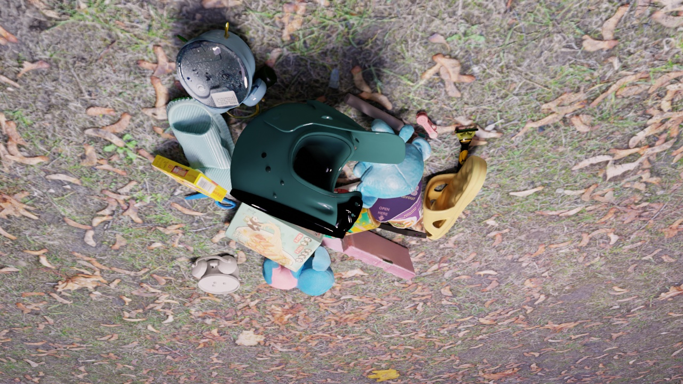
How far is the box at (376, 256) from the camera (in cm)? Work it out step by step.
Endpoints: (324, 238), (414, 275)
Real size ~ 24.6 cm
Size in the image = sqrt((414 - 324)**2 + (275 - 238)**2) = 97 px
Focal length ~ 490 px
Distance = focal length * real size / size in the image = 490 * 24.6 / 97 = 124.3 cm
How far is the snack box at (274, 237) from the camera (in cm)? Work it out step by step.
Endpoints: (230, 221), (312, 254)
Real size ~ 20.0 cm
Size in the image = sqrt((312 - 230)**2 + (254 - 221)**2) = 88 px
Distance = focal length * real size / size in the image = 490 * 20.0 / 88 = 111.4 cm
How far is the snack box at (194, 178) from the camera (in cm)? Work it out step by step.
Endpoints: (153, 160), (226, 194)
Real size ~ 15.2 cm
Size in the image = sqrt((226 - 153)**2 + (194 - 160)**2) = 81 px
Distance = focal length * real size / size in the image = 490 * 15.2 / 81 = 92.0 cm
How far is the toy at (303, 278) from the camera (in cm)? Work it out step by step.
Endpoints: (262, 270), (332, 270)
Real size ~ 18.1 cm
Size in the image = 332 - 262 = 70 px
Distance = focal length * real size / size in the image = 490 * 18.1 / 70 = 126.7 cm
